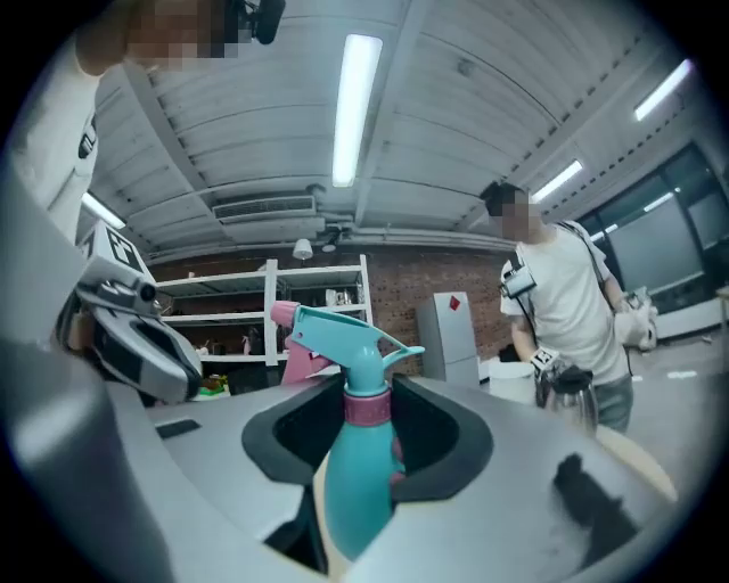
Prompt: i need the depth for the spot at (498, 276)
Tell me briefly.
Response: Approximately 10.6ft.

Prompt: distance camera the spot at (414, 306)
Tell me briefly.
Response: Looks like 8.7ft.

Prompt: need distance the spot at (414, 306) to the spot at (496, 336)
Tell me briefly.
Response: Just about 6.1ft.

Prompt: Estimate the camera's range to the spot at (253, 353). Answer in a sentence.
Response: It's about 5.0ft away.

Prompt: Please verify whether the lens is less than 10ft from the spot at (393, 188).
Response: Yes

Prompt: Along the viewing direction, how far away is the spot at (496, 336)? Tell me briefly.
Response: Looks like 9.3ft.

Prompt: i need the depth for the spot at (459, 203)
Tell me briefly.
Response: Maybe 8.1ft.

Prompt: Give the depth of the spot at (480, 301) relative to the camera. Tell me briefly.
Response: About 9.7ft.

